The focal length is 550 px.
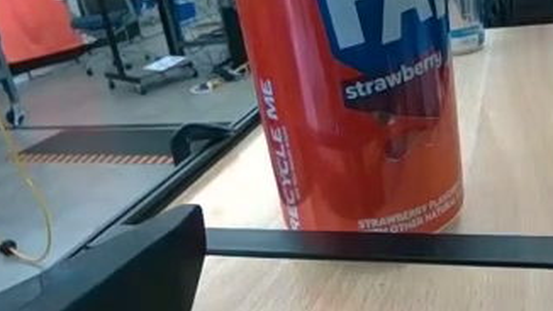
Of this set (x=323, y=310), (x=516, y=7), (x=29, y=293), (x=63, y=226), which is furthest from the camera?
(x=63, y=226)

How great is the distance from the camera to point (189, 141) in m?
0.748

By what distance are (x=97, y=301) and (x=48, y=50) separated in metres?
6.109

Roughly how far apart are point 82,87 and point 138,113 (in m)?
1.352

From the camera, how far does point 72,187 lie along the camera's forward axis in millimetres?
3193

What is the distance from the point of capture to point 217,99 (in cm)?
415.9

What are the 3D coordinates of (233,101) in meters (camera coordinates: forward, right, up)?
(4.042, -0.295, 0.393)

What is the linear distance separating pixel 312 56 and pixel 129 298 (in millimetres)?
114

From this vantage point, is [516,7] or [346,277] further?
[516,7]

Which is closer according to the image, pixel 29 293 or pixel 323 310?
pixel 29 293

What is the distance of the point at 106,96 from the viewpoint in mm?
4882

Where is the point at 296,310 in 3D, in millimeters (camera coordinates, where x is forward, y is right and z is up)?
(159, 6, -44)

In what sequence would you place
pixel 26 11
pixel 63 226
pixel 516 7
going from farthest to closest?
pixel 26 11
pixel 63 226
pixel 516 7

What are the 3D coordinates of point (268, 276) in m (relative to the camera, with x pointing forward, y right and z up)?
(0.181, -0.002, -0.039)

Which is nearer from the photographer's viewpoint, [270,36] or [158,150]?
[270,36]

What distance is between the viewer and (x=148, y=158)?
3.362m

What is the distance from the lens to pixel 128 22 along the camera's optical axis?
17.966 feet

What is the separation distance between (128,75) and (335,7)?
503.3cm

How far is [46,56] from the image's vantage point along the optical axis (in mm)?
5695

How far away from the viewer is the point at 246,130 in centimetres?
75.8

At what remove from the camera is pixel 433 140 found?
0.621 feet

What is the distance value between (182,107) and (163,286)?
4116 mm

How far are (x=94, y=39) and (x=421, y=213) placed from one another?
240.30 inches
